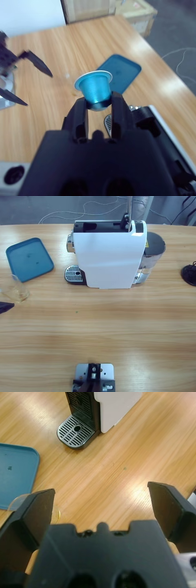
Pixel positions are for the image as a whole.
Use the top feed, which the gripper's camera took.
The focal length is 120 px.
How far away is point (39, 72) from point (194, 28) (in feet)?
8.869

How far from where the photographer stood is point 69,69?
0.586 m

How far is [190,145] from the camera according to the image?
402 mm

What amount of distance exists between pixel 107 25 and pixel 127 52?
0.258 metres

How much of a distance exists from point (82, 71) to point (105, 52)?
0.558 ft

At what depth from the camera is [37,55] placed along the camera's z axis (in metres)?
0.635

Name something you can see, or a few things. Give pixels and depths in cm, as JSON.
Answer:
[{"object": "blue capsule", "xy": [94, 87], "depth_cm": 11.6}]

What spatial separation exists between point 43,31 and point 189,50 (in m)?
2.006

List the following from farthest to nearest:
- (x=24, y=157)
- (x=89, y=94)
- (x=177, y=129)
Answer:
1. (x=177, y=129)
2. (x=24, y=157)
3. (x=89, y=94)

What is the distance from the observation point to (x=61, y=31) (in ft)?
2.430

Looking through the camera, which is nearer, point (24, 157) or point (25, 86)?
point (24, 157)

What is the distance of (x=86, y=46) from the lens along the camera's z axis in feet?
2.198

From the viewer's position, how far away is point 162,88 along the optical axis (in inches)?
20.62

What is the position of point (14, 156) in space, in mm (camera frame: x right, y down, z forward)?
(-274, 193, 387)

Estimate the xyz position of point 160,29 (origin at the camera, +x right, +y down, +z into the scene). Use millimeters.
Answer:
(1040, -1142, 2056)

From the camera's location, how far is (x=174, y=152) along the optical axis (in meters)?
0.193

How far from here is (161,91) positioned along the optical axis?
517mm

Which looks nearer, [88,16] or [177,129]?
[177,129]
